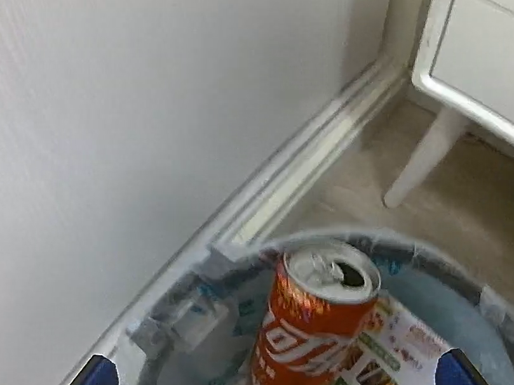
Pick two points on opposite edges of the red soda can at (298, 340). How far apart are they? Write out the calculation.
Actual span ≈ 5.2 cm
Endpoints: (259, 329), (346, 354)
Span in the image = √((346 - 259)² + (354 - 329)²) = 91 px
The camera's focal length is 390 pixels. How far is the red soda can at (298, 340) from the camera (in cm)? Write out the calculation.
Depth = focal length × actual span / span in the image = 390 × 5.2 / 91 = 22.3 cm
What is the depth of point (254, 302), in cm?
26.7
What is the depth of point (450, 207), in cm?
64.3
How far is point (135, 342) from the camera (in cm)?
21.3
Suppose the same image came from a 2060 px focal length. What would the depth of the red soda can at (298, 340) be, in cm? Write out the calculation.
Depth = focal length × actual span / span in the image = 2060 × 5.2 / 91 = 117.7 cm
